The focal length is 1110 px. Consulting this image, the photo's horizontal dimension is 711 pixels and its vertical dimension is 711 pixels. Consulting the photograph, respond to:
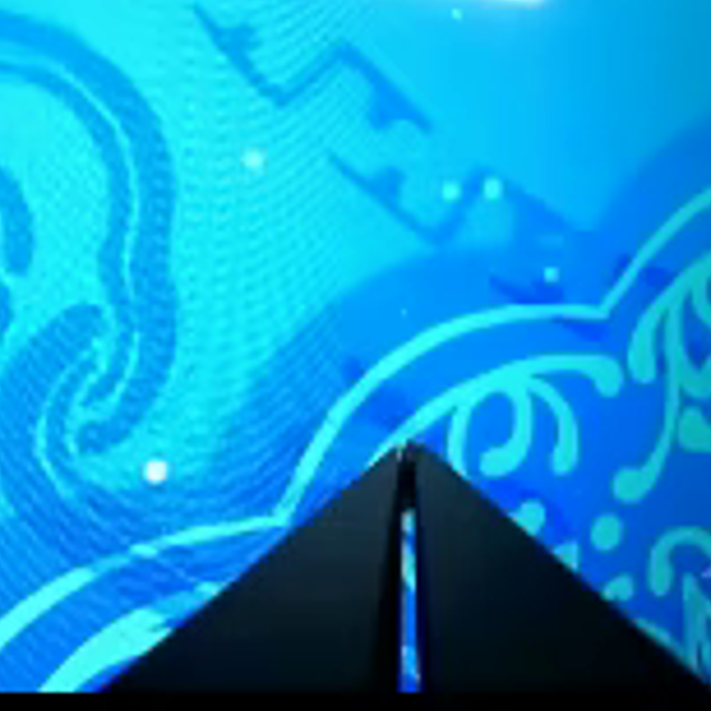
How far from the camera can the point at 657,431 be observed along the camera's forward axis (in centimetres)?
35.8

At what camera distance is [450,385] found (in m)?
0.33

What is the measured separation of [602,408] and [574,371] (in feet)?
0.05

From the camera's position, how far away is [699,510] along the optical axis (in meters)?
0.37

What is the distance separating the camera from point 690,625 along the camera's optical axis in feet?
1.22

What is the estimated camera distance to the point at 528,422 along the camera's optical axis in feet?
1.11

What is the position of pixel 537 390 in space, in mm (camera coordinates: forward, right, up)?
(338, 56, -11)

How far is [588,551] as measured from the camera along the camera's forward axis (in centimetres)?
35.3

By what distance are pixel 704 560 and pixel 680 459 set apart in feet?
0.12

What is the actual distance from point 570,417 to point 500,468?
0.092 feet

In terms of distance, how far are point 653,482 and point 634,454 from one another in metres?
0.01

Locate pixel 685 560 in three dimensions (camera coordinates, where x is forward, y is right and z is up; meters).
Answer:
(0.369, 0.110, -0.068)

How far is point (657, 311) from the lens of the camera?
35.2 centimetres

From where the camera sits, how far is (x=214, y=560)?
0.30 metres

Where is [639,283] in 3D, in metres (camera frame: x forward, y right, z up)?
(0.348, 0.090, 0.023)

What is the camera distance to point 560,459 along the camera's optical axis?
1.131ft
